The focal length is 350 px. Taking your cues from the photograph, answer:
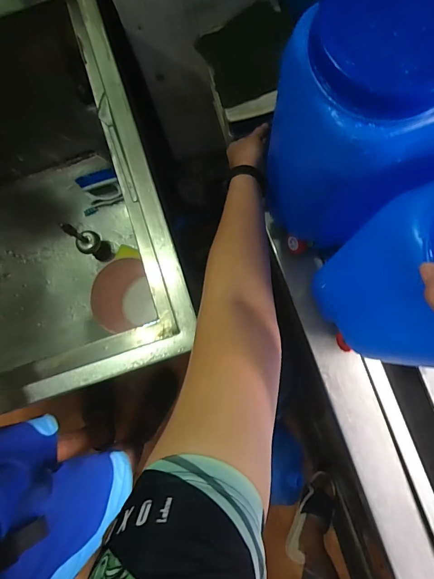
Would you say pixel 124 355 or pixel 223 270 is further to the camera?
pixel 124 355

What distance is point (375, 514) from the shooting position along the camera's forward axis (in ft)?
1.970

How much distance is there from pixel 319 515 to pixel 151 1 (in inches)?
51.53

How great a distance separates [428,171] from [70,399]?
46.79 inches

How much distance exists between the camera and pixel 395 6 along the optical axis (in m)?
0.252

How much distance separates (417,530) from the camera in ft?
1.930

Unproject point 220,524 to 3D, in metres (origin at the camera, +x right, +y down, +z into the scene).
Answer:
(0.002, 0.120, 0.177)

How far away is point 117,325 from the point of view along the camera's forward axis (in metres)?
0.727

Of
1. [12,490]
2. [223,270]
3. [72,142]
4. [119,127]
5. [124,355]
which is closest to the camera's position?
[223,270]

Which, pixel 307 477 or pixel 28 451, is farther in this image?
pixel 307 477

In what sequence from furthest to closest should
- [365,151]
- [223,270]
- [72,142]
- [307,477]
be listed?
[307,477] > [72,142] > [223,270] > [365,151]

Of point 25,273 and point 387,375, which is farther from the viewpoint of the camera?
point 25,273

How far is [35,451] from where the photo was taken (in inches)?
34.14

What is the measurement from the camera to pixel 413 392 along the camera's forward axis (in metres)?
0.639

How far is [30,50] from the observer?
2.851ft

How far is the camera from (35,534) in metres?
0.547

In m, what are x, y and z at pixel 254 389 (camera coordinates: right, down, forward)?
(0.029, 0.078, 0.270)

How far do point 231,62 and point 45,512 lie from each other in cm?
80.7

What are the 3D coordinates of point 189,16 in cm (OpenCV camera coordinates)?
(-4.3, -42.0, 53.4)

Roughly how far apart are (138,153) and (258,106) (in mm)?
216

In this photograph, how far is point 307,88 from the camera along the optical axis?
11.69 inches

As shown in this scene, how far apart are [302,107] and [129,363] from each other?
12.82 inches

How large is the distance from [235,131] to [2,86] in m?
0.661
